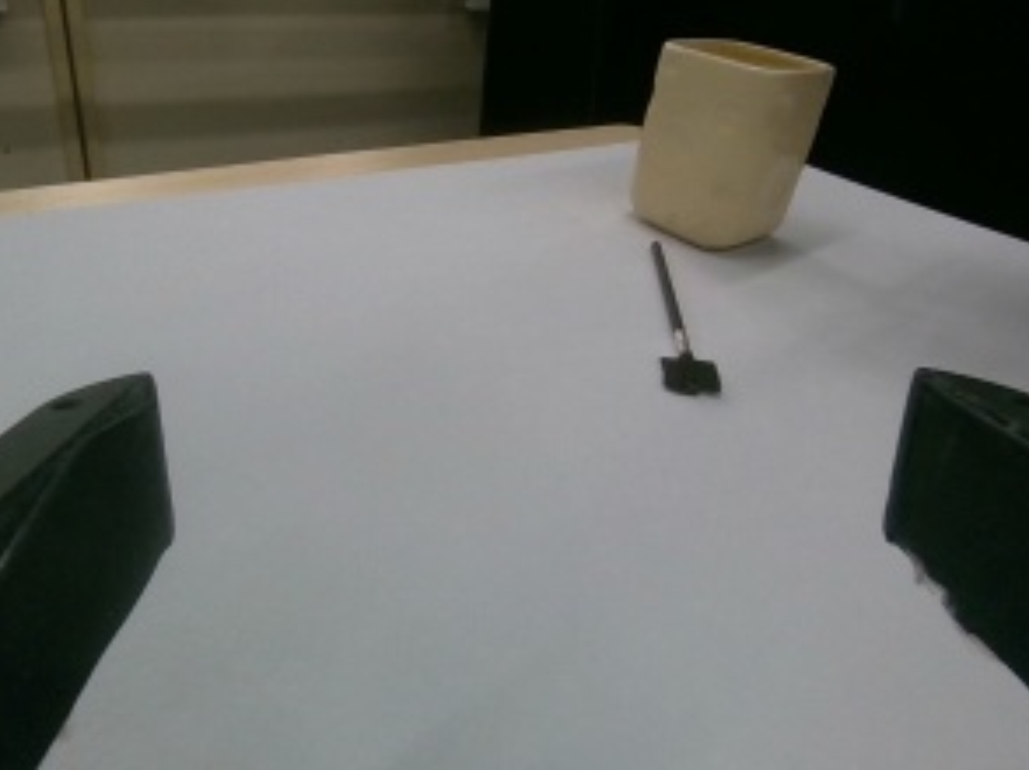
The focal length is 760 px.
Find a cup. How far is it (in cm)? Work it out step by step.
Position in the image: (736, 103)
Opposite edges: (647, 125), (803, 164)
Apparent span = sqrt((803 - 647)^2 + (164 - 125)^2) = 161 px
Actual span: about 9.6 cm
Distance = focal length * actual span / apparent span = 760 * 9.6 / 161 = 45.3 cm
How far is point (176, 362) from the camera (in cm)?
30.8
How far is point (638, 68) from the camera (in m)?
1.443
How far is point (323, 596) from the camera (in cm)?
21.6
